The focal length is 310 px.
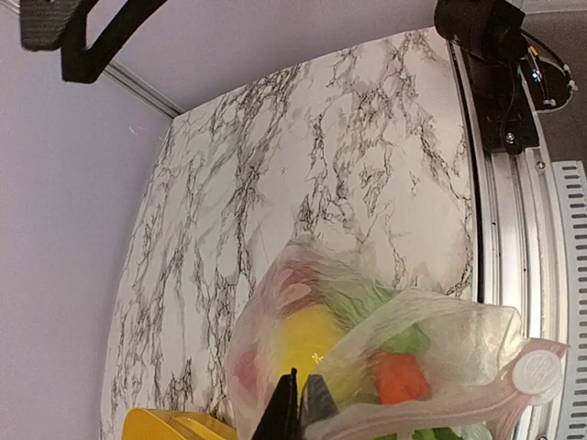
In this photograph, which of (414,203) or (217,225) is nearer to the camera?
(414,203)

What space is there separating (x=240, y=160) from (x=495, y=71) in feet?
1.377

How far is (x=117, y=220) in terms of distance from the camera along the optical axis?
2.208 feet

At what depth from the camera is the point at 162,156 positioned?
0.725 m

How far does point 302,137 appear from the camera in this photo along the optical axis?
1.538 ft

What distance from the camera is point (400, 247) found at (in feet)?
1.066

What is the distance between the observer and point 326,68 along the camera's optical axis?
1.644 ft

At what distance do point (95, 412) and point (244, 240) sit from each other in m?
0.608

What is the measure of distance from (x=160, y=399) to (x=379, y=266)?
0.431 m

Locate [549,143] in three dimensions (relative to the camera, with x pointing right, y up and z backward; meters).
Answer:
(0.281, 0.093, -0.260)

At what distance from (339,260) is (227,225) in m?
0.214

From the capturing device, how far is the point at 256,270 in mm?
423

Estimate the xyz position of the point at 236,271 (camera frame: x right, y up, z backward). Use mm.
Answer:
(-92, -66, -443)

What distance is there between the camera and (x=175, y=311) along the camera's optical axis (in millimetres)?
491

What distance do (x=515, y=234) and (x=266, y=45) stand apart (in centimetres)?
56.4

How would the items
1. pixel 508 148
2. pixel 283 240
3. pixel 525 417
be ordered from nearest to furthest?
pixel 525 417
pixel 508 148
pixel 283 240

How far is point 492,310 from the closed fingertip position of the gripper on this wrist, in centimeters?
23.6

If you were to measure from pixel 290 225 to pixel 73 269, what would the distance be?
53.0 cm

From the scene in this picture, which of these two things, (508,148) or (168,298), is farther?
(168,298)

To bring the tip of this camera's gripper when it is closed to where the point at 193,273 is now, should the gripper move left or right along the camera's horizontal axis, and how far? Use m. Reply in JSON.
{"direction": "left", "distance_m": 0.177}

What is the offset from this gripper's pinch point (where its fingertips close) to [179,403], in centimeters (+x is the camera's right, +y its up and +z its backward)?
(-19.3, -23.2, -32.3)

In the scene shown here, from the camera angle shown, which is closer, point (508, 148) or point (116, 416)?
point (508, 148)

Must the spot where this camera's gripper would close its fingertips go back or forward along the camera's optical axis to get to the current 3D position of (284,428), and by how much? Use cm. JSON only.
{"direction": "back", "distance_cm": 2.9}

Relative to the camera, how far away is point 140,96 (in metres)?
0.715

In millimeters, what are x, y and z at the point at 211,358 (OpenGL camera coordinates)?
(-128, -193, -412)

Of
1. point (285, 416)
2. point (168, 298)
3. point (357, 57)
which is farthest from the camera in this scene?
point (168, 298)

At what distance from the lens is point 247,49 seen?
0.577 m
